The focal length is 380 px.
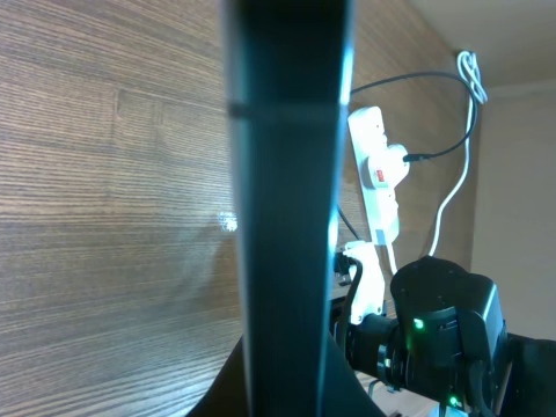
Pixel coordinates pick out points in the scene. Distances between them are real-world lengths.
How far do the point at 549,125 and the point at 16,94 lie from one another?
1.02 metres

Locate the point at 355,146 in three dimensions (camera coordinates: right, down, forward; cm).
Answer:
(10.8, -8.6, 52.1)

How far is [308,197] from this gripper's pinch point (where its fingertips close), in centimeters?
6.0

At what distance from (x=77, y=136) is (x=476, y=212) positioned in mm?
947

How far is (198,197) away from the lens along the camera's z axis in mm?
342

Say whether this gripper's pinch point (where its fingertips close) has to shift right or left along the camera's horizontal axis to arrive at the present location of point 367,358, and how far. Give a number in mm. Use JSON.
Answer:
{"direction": "right", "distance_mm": 79}

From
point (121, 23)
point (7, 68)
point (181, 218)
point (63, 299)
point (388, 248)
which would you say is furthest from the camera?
point (388, 248)

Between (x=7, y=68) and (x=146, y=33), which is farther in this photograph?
(x=146, y=33)

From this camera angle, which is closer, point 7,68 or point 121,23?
point 7,68

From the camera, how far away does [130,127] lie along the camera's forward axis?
293mm

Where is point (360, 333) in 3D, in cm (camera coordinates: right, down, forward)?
(7.6, 11.4, 34.2)

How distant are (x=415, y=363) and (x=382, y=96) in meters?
0.42

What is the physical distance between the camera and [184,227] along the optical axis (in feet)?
1.09

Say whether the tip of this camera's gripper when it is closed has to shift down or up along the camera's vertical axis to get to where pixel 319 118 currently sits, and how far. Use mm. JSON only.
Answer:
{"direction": "up", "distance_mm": 44}

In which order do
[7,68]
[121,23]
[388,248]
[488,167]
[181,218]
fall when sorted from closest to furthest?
[7,68]
[121,23]
[181,218]
[388,248]
[488,167]

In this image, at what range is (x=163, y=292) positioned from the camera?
321 mm

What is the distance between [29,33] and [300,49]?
0.902ft

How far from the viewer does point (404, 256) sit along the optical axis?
66.9 centimetres

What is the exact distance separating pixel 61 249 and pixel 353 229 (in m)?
0.38

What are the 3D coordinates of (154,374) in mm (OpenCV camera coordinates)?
(-104, 140, 317)

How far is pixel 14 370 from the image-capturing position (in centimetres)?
24.5

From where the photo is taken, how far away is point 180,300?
1.091 feet

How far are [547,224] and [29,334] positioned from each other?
3.251 feet

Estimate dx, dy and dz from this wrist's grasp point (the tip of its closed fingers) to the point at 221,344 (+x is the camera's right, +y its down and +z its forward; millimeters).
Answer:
(-57, 100, 274)

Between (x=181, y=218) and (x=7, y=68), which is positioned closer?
(x=7, y=68)

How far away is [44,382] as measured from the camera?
0.26 metres

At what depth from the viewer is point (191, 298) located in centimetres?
34.2
